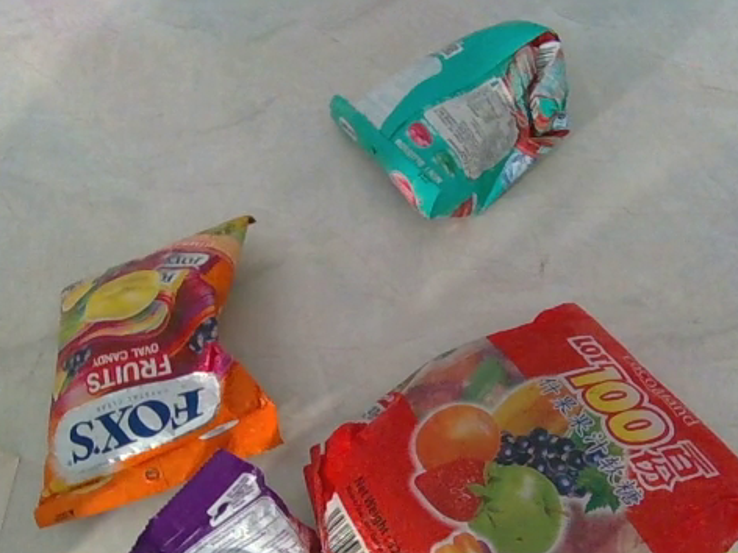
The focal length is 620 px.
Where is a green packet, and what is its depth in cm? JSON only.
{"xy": [458, 124], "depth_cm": 35.4}
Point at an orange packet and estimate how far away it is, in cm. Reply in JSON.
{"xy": [149, 397], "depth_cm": 31.3}
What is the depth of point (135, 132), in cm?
44.9
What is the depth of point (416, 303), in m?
0.35
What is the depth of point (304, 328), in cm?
35.9
